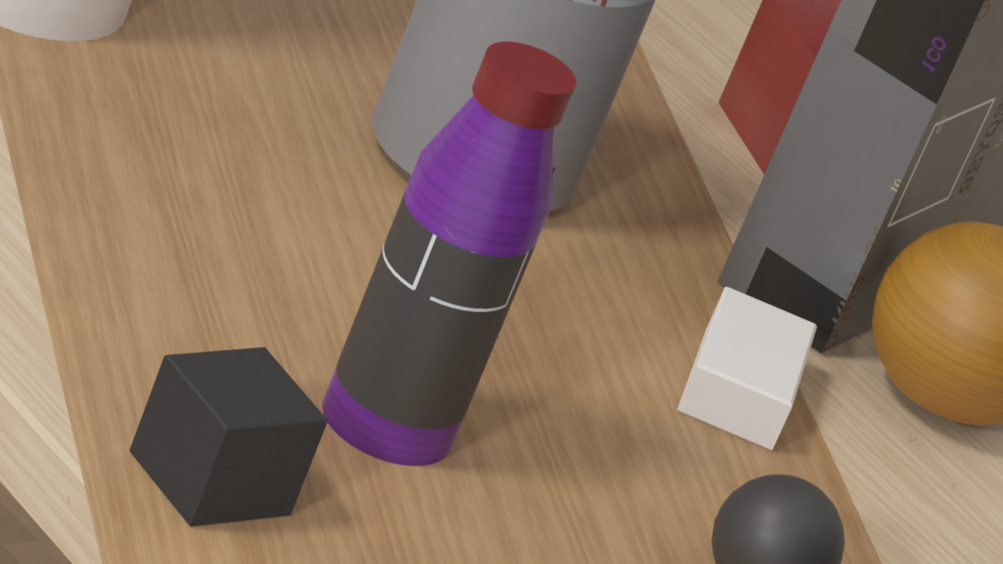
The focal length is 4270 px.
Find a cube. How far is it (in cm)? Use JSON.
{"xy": [227, 435], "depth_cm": 129.0}
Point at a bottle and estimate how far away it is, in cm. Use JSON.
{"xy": [451, 263], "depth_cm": 134.0}
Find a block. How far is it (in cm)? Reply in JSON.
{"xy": [747, 368], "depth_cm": 146.7}
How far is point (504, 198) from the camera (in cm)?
133.0
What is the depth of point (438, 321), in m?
1.35
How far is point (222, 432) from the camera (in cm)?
129.1
